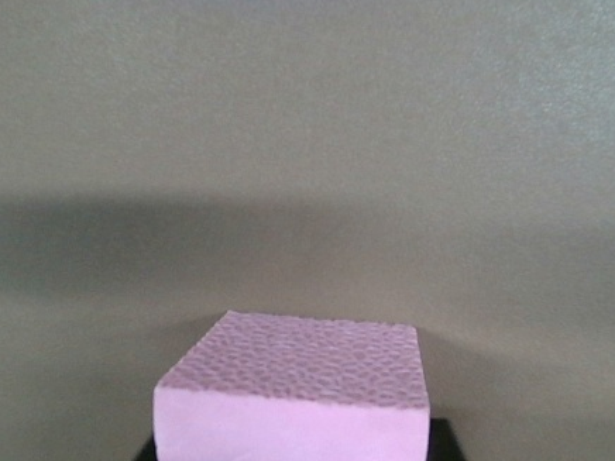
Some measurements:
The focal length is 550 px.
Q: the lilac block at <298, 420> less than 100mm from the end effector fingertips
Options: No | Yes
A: Yes
